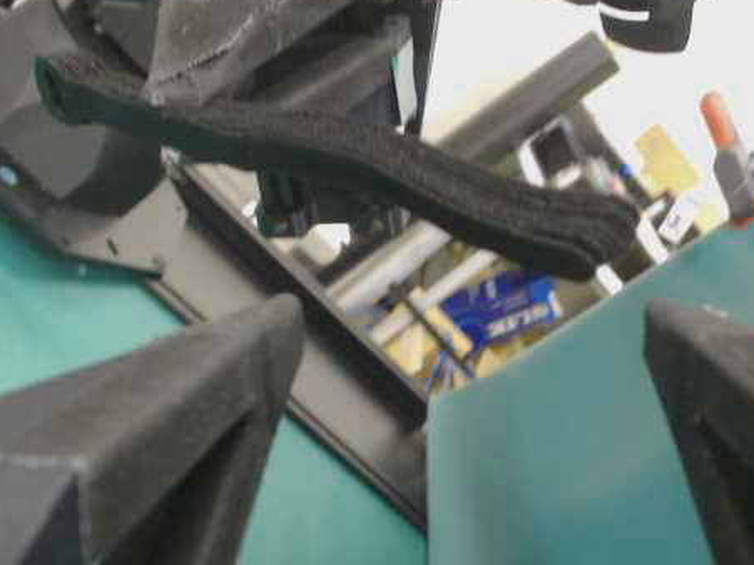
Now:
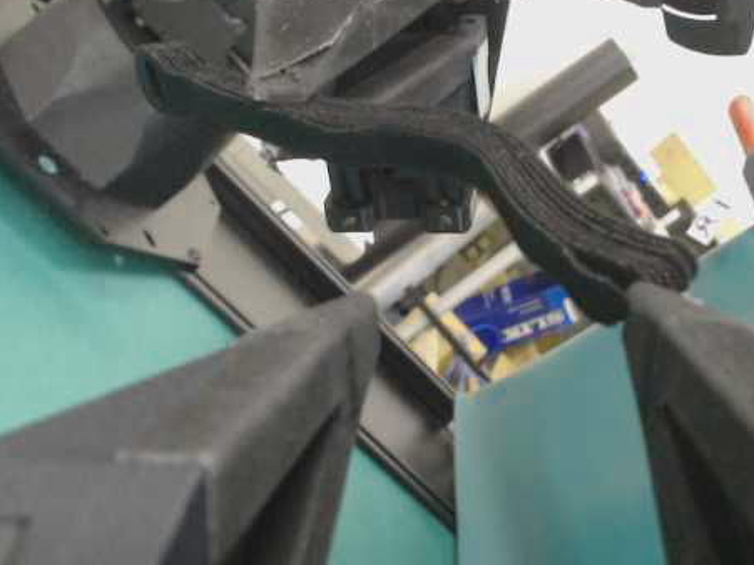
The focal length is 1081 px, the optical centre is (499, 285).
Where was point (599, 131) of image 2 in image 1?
[582, 123]
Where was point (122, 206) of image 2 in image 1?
[84, 216]
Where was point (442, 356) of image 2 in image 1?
[426, 353]
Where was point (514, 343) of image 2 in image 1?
[499, 338]
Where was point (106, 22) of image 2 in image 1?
[64, 30]
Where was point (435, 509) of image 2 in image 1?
[404, 510]
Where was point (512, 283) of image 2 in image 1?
[497, 277]
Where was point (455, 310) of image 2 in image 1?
[440, 305]
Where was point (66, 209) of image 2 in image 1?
[26, 220]
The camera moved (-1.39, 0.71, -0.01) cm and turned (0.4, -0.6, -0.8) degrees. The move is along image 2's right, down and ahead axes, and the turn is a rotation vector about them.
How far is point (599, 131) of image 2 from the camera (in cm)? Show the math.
Same point in image 1: (582, 123)
Lens distortion: small
With the camera's turn undone = (582, 123) rotated by (-0.4, 0.6, 0.8) degrees = (596, 132)
Shift in x = 596 − 599 = -3 px, too small to triangulate
Depth by eye ≈ 322.7 cm
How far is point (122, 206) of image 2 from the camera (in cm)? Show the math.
Same point in image 1: (84, 216)
Lens distortion: small
With the camera's turn undone = (84, 216) rotated by (-0.4, 0.6, 0.8) degrees = (98, 218)
Shift in x = 98 − 122 = -24 px
Pixels from centre = 98 − 499 = -401 px
Depth = (focal length × move right − pixels from centre × move ahead) ÷ shift = (1081 × (-1.39) − (-401) × (-0.01)) ÷ (-24) = (-1502.59 − 4.01) ÷ (-24) = -1506.6 ÷ (-24) = 62.8 cm
